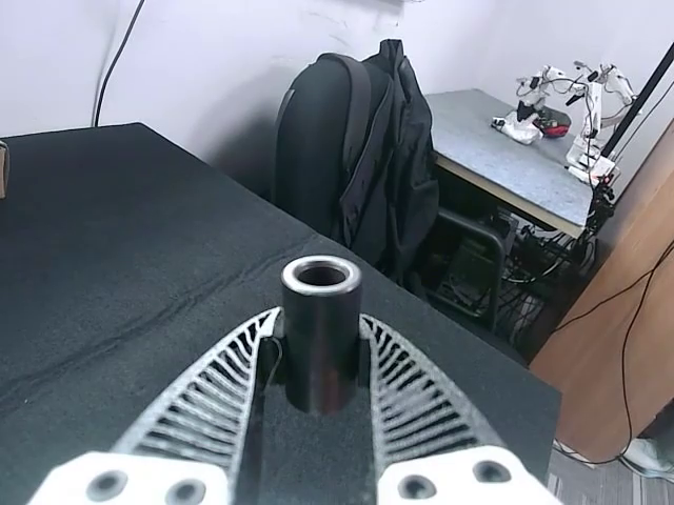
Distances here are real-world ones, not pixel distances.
> Calculate the distance from the point at (547, 258) to the point at (141, 199). Tell me briefly.
Around 125.8 centimeters, point to point.
> Calculate the distance from the point at (427, 136) to the point at (259, 271). Tell me briefly.
Around 65.4 centimeters, point to point.
> Calculate the distance from the point at (353, 431) to the point at (616, 424). Tell me briefly.
Around 104.3 centimeters, point to point.
> Range to the point at (141, 199)? Tell me briefly.
50.8 centimeters from the camera.
> Report the depth value at the point at (353, 431). Answer in a sentence.
The depth is 34.9 centimeters.
> From where the camera is, is the point at (427, 136) the more distant one compared to the point at (259, 271)? (yes/no)
yes
